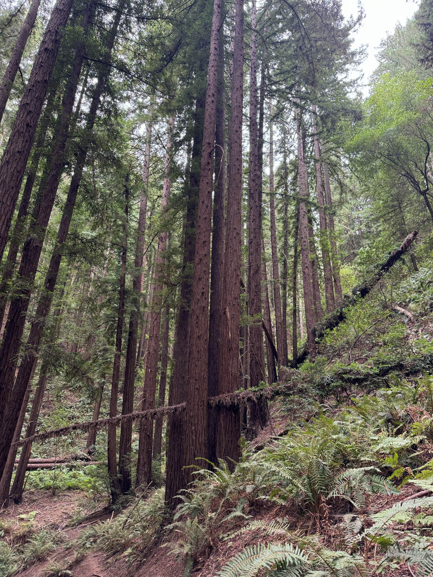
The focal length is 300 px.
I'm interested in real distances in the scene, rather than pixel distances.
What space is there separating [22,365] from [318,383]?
6662 mm

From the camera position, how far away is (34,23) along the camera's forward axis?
8.56m

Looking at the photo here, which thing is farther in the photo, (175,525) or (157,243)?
(157,243)

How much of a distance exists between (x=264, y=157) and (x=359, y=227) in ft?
32.6

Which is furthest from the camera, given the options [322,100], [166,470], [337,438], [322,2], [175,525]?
[322,100]

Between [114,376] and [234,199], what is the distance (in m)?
8.09

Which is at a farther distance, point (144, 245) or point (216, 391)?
point (144, 245)

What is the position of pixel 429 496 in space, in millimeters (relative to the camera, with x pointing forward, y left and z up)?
(2242, -1592, -1555)

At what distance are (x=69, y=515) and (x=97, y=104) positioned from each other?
43.6 ft

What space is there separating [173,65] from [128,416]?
10.2 m

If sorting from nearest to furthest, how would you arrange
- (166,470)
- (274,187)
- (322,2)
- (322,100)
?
1. (166,470)
2. (322,2)
3. (322,100)
4. (274,187)

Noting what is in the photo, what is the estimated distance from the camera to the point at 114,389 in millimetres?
11164

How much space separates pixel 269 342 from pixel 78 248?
7.09m

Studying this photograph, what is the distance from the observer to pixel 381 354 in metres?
6.00

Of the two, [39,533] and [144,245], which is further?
[144,245]

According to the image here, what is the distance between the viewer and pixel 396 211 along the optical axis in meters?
16.7

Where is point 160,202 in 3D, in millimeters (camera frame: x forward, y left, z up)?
(17562, 3301, 5040)

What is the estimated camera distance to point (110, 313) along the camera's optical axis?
11820 millimetres

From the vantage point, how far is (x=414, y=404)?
12.1 ft

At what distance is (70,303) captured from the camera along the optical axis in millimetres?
19312

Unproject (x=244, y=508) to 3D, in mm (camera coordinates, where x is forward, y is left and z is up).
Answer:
(3660, -347, -2680)

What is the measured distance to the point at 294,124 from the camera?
17.8m

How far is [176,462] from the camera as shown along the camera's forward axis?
21.6 ft
